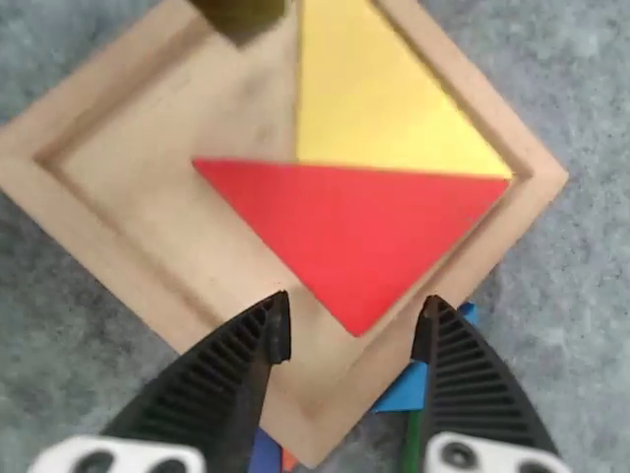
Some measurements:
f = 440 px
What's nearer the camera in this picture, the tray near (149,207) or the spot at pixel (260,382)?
the spot at pixel (260,382)
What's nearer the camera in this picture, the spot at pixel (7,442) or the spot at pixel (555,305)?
the spot at pixel (7,442)
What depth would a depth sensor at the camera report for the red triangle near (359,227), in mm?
137 mm
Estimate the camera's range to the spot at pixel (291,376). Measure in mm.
138 mm
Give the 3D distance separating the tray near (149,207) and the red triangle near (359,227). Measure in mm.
62 mm
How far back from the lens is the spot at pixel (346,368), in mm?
141 mm
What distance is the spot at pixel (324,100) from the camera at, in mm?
134 mm
